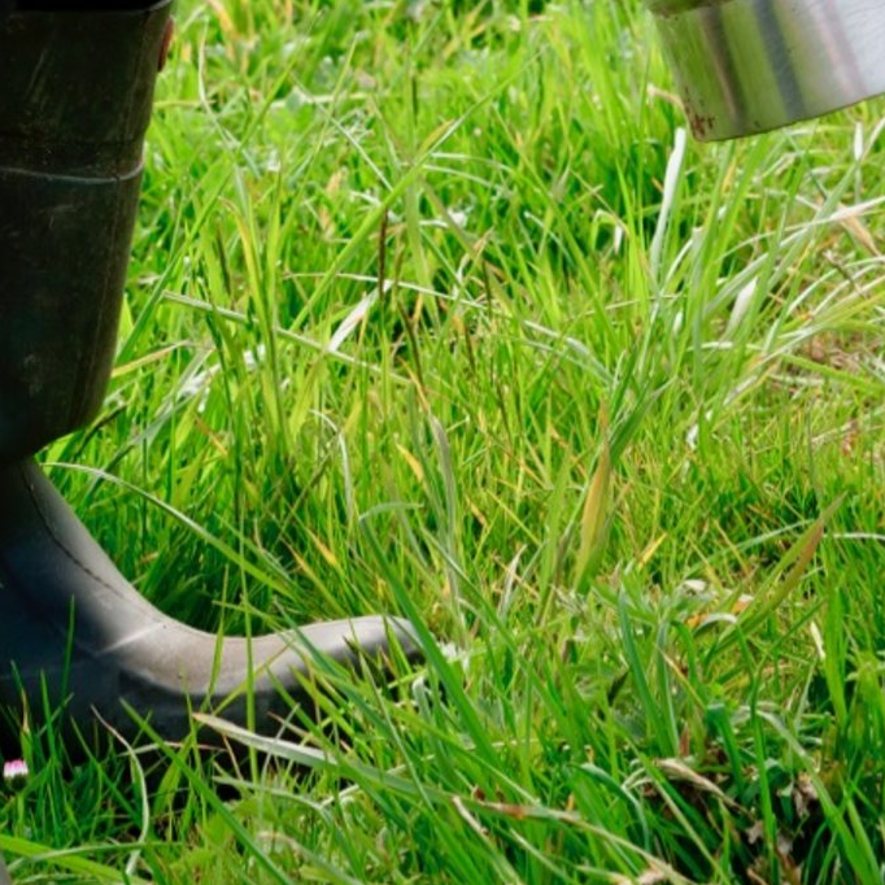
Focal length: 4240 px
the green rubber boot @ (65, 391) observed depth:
1.63 m
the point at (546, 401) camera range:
1.75 m
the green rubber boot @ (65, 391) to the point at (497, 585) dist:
0.19 m
